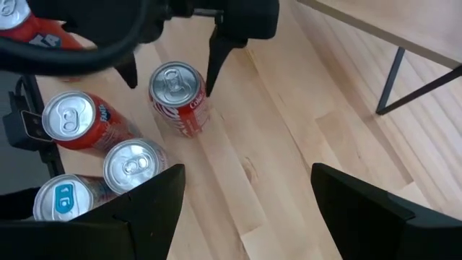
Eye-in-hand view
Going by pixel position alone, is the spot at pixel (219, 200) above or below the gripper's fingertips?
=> The spot at pixel (219, 200) appears below the gripper's fingertips in the photo.
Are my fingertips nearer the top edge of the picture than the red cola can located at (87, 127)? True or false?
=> False.
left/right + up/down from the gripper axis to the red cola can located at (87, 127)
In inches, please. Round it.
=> The in-plane displacement from the gripper axis to the red cola can located at (87, 127) amounts to 6 inches left and 1 inch down.
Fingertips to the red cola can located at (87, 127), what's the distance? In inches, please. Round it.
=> About 8 inches straight-line.
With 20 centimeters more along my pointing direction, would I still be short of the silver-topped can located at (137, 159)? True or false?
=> False.
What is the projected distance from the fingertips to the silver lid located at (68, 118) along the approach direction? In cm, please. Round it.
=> Approx. 14 centimeters.
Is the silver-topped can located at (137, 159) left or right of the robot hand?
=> Should be left.
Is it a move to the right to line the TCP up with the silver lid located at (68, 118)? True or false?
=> False.
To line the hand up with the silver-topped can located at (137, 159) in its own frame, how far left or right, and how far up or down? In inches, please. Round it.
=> It's 4 inches left and 2 inches down in the gripper's frame.
